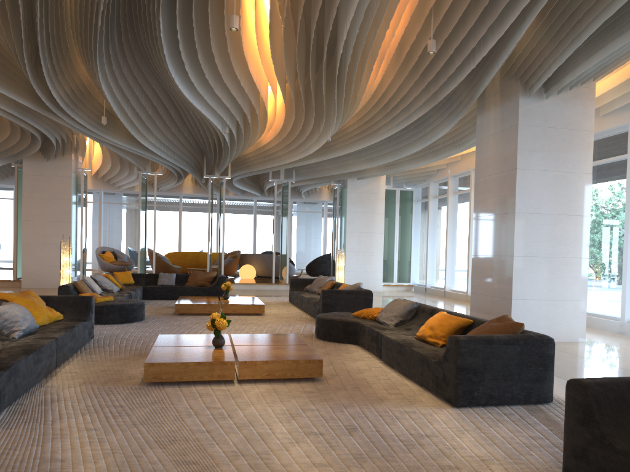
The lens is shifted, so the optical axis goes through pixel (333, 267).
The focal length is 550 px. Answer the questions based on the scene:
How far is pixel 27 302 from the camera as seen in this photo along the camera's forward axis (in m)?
6.28

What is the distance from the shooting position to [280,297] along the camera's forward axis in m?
14.3

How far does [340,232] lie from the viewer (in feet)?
58.5

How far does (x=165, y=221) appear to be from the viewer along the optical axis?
2320 cm

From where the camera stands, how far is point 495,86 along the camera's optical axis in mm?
8396

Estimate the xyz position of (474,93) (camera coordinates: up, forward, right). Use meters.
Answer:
(2.52, 7.87, 2.02)

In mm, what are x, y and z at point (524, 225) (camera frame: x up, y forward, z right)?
(607, 7834, 2736)

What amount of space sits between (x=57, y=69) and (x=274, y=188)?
10.2 m

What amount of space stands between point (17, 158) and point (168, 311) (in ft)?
26.4

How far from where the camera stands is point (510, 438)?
12.1 feet

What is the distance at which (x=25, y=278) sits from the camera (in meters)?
15.1

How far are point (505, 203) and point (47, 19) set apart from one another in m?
6.63

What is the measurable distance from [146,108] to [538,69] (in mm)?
6704

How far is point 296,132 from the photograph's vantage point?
11.9m

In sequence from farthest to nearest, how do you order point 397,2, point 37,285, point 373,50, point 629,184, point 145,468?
point 37,285, point 629,184, point 373,50, point 397,2, point 145,468

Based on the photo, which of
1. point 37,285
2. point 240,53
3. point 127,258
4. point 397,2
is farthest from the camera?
point 127,258

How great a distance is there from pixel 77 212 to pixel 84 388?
1276cm

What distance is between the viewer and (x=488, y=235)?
27.9 ft

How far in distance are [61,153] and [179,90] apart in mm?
8811

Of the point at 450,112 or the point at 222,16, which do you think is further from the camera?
the point at 450,112

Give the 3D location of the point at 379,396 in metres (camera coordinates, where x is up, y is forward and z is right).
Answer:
(-1.11, 4.68, 0.39)

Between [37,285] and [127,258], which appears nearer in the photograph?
[37,285]

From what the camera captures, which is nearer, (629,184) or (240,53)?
(240,53)
